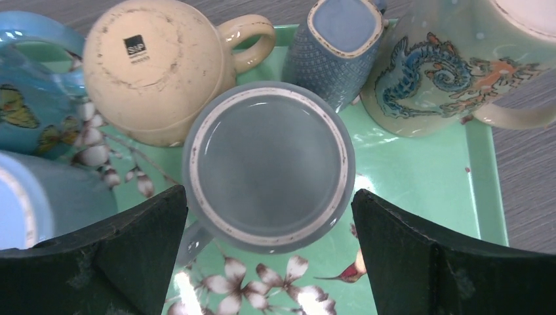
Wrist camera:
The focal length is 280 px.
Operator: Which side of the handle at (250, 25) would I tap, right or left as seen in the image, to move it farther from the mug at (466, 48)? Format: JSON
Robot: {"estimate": "right"}
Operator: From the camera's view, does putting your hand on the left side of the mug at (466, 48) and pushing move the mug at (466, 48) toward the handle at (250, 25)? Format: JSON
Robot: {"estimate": "no"}
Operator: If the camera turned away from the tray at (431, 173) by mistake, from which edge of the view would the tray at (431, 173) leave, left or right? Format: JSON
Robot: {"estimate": "right"}
